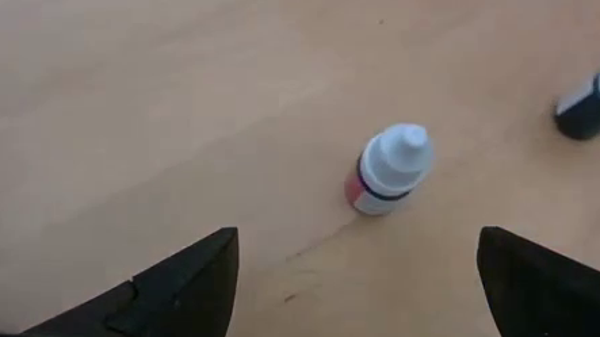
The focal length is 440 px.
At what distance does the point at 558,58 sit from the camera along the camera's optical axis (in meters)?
0.180

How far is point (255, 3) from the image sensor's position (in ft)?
0.566

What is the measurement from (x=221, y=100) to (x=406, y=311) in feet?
0.317

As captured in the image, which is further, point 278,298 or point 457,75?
point 457,75

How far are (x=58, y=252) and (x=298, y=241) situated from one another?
7.5 cm

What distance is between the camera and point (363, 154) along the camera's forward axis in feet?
0.417

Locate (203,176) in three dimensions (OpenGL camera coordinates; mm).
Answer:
(-33, -3, -149)

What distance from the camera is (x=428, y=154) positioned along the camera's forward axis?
4.58 inches

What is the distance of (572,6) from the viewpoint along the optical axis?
189 millimetres

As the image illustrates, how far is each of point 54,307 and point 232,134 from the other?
0.077 m

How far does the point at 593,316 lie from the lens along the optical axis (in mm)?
61

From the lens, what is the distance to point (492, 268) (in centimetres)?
8.4

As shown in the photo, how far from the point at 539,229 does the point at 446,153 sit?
0.141 ft

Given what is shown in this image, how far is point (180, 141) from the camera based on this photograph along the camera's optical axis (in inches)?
5.99

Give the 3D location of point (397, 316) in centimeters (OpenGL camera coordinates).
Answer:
(3.2, -4.8, -14.2)

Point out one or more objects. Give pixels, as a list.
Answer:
- reddish band (356, 190)

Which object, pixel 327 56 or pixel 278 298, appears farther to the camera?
pixel 327 56

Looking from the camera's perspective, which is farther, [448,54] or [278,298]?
[448,54]
